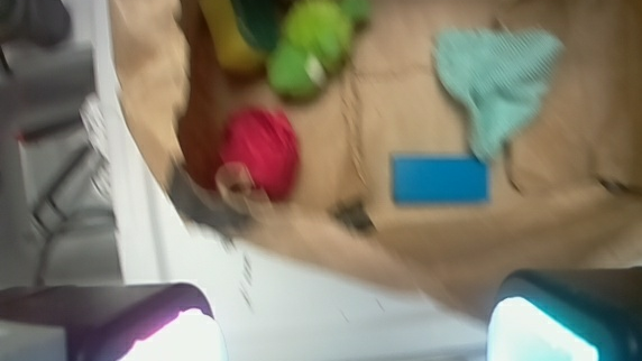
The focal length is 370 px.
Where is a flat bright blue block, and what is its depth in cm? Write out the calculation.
Pixel: (441, 178)
Edges: (391, 180), (488, 180)
Apparent size = 488 - 391 = 97 px
Actual size ~ 6.2 cm
Depth = focal length * actual size / apparent size = 370 * 6.2 / 97 = 23.6 cm
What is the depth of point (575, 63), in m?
0.242
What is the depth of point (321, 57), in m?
0.220
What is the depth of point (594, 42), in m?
0.233
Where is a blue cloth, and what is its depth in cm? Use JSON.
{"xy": [496, 77], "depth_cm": 22.5}
